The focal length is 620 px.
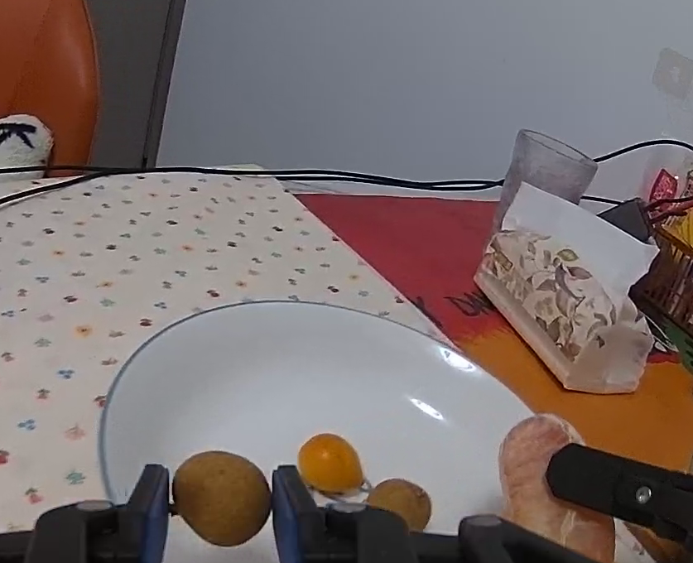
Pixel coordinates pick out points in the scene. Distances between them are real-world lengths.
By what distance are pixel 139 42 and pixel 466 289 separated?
1.45 m

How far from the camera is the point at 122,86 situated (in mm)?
1622

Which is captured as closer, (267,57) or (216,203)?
(216,203)

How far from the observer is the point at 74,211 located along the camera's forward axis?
16.13 inches

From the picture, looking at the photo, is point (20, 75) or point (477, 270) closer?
point (477, 270)

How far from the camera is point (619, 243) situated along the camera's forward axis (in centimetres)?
42.6

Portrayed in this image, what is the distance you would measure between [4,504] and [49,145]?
552 mm

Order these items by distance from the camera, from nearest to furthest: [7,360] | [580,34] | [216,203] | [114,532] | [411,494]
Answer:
1. [114,532]
2. [411,494]
3. [7,360]
4. [216,203]
5. [580,34]

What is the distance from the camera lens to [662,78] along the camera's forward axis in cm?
71.3

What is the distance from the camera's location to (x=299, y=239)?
1.546ft

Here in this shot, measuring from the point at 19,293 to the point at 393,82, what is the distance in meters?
0.90

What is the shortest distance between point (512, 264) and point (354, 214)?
158 mm

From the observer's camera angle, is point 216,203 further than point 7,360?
Yes

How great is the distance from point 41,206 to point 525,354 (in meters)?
0.36

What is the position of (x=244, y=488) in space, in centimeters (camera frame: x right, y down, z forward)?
(-2.4, 5.1, 14.4)

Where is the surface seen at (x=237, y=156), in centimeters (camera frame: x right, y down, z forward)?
(-25.9, -30.6, 147.0)

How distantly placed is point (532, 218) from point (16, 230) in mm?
382

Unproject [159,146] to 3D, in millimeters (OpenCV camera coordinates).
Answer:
(-555, -417, 1786)

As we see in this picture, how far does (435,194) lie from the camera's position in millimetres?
741

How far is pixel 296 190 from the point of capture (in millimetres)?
585

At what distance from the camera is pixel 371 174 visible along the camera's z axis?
3.766 feet

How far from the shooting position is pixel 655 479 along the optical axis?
5.85 inches

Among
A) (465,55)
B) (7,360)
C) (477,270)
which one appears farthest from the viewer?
(465,55)
